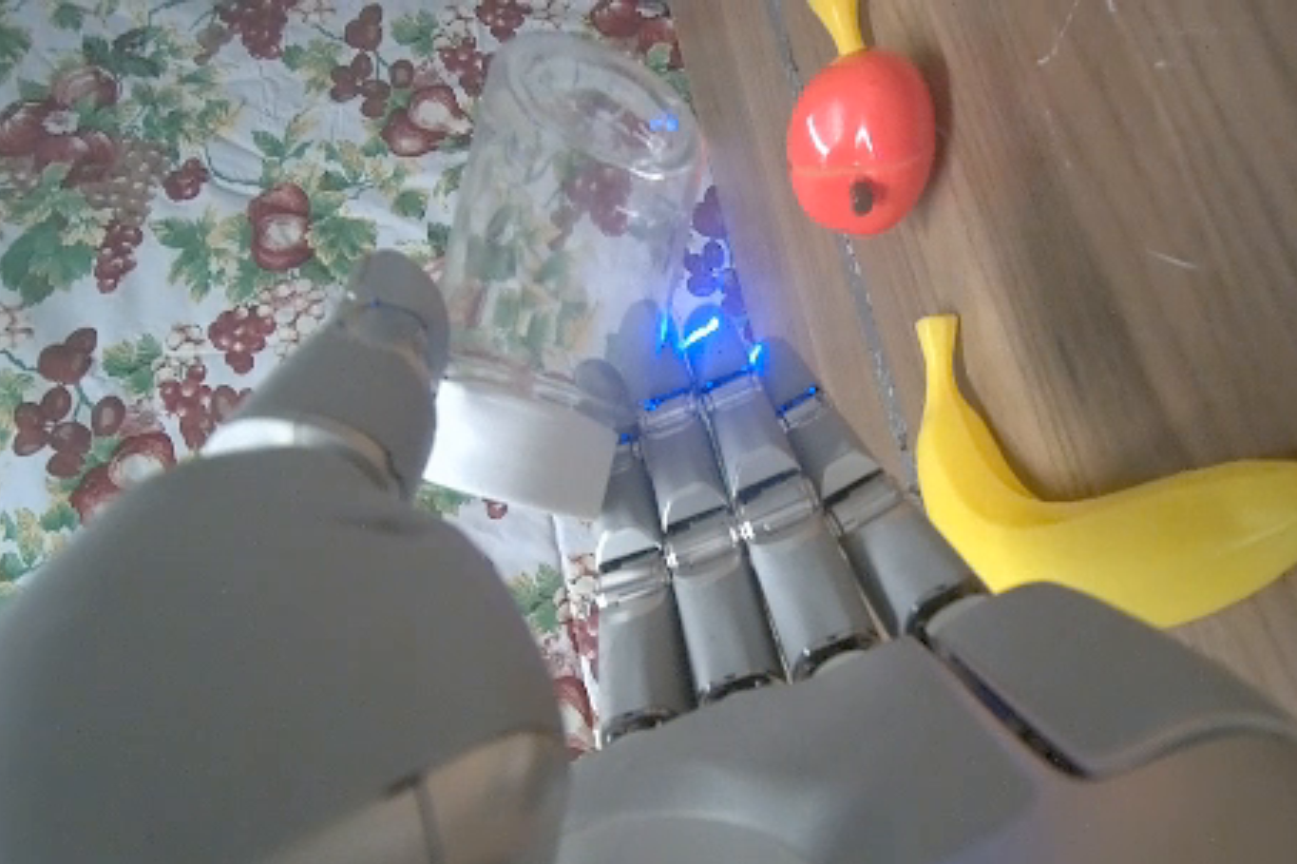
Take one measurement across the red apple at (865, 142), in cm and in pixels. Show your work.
Physical size ≈ 5.5 cm
Edges: (788, 142), (936, 142)
Size in the image = 936 - 788 = 148 px
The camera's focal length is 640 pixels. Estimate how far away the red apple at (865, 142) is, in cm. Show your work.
Distance from the camera = focal length * physical size / size in the image = 640 * 5.5 / 148 = 23.8 cm
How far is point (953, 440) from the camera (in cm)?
24.4
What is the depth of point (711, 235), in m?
0.645
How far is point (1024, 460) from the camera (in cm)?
23.5
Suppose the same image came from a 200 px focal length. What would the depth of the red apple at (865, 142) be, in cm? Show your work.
Distance from the camera = focal length * physical size / size in the image = 200 * 5.5 / 148 = 7.4 cm
